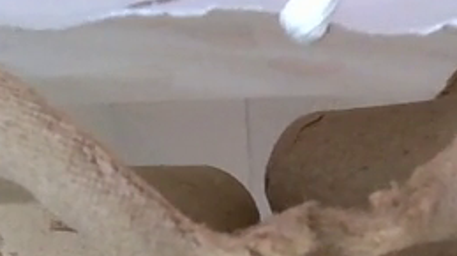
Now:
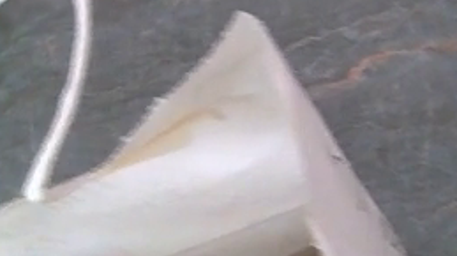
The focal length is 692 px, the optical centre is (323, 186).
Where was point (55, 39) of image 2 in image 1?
out of view
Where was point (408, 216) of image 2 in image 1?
out of view
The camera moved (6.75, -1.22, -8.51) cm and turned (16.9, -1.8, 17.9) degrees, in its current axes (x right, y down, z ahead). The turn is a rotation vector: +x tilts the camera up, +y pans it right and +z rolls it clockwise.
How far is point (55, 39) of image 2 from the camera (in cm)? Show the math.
Same point in image 1: out of view, so can't triangulate
Depth by eye ≈ 49.9 cm
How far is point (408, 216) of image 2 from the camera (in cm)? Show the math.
Same point in image 1: out of view, so can't triangulate
Depth by eye ≈ 41.7 cm
